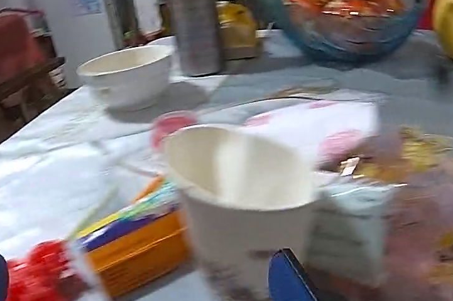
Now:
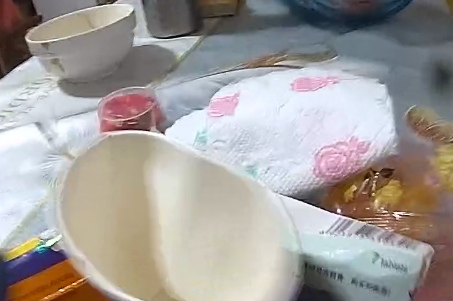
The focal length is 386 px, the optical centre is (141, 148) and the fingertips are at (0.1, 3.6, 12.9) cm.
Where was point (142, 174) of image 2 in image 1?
[211, 156]
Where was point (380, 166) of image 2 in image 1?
[363, 153]
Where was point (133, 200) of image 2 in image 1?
[203, 170]
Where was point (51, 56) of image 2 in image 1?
[103, 87]
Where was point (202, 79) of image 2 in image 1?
[233, 108]
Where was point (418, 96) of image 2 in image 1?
[409, 117]
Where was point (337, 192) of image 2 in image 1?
[336, 165]
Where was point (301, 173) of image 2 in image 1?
[312, 154]
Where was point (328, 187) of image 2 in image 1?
[331, 162]
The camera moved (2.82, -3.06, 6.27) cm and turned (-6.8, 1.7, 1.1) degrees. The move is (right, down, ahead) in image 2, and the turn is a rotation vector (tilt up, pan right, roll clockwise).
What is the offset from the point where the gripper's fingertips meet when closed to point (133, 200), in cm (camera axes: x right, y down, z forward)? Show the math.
Match in image 1: (203, 170)
Lens distortion: small
Corrected for the turn = (203, 170) rotated by (6.8, -1.7, -1.1) degrees = (191, 123)
Disparity in y = 123 - 200 = -77 px
Pixels from centre = 123 - 148 = -25 px
Depth = (focal length * move down - pixels from centre * move ahead) / disparity = (386 * (-3.06) - (-25) * 6.27) / (-77) = (-1181.16 - (-156.75)) / (-77) = -1024.41 / (-77) = 13.3 cm
Right of the camera = (x - centre x) * depth / focal length = (133 - 141) * 13.3 / 386 = -0.3 cm
Down from the camera = (y - centre y) * depth / focal length = (200 - 148) * 13.3 / 386 = 1.8 cm
Offset = (right, down, depth) - fingertips = (-0.3, 1.8, 13.3) - (0.1, 3.6, 12.9) = (-0.4, -1.8, 0.4) cm
Between the fingers? maybe
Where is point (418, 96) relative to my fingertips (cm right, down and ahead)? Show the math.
Match in image 1: (409, 117)
Lens distortion: too large to triangulate
Depth ~ 24.5 cm
Right of the camera ~ 21.8 cm
Down from the camera ~ -4.2 cm
Offset = (right, down, depth) - fingertips = (21.8, -4.2, 24.5) - (0.1, 3.6, 12.9) = (21.7, -7.8, 11.6) cm
Between the fingers? no
